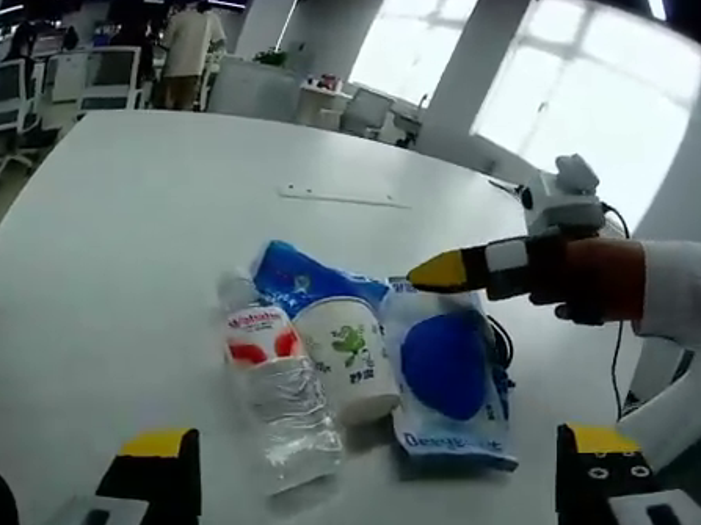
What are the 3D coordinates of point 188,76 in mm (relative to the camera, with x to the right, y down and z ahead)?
(-1308, -1495, 2103)

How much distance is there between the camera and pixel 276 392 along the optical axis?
0.590 ft

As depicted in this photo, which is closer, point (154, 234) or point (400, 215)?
point (154, 234)

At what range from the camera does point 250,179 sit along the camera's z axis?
21.63 inches

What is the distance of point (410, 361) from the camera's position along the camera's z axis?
280 mm

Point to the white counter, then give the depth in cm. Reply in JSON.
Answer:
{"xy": [149, 212], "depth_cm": 37.0}

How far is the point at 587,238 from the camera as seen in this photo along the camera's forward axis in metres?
0.229

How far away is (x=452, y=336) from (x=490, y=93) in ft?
9.942

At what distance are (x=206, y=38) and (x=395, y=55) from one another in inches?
95.81

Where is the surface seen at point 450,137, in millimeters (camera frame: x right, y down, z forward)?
(944, -1228, 2934)

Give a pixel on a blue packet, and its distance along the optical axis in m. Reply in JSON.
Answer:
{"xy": [297, 276], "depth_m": 0.329}

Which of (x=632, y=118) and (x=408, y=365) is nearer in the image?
(x=408, y=365)

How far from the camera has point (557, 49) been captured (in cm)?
199.9

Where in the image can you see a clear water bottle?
(272,380)

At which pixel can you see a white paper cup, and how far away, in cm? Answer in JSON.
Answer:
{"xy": [345, 358], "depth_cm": 21.3}

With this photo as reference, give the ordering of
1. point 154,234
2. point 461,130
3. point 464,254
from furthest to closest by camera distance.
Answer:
point 461,130, point 154,234, point 464,254

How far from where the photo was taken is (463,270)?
0.869 feet

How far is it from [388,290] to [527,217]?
161 millimetres

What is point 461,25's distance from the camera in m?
2.766

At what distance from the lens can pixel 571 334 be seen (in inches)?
18.67

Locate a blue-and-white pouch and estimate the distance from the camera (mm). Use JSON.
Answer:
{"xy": [450, 384], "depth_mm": 263}

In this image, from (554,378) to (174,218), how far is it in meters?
0.532
